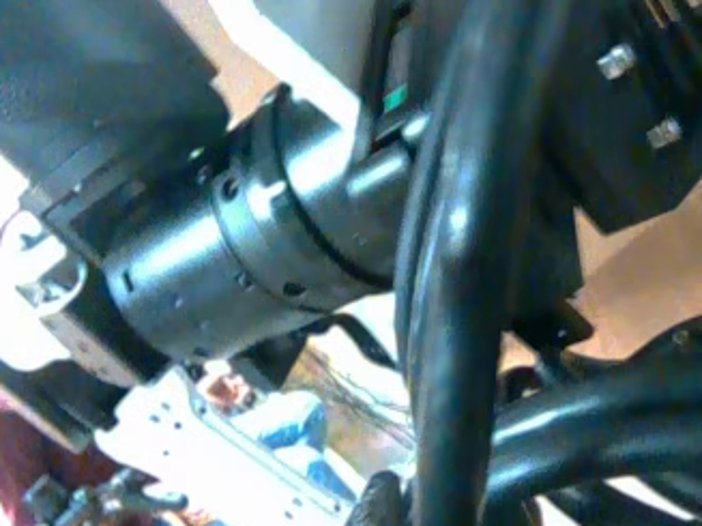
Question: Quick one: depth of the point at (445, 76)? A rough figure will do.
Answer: 4 inches from the camera.

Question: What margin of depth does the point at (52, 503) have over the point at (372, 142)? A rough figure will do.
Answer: Around 54 inches deeper.

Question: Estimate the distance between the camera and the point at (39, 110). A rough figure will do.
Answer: That's 7 inches.

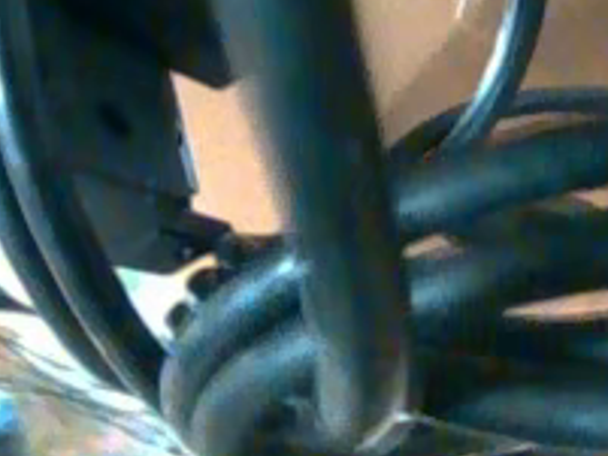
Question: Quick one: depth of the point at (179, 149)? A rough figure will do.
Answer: 6 inches from the camera.

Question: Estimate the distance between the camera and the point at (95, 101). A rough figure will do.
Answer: That's 5 inches.

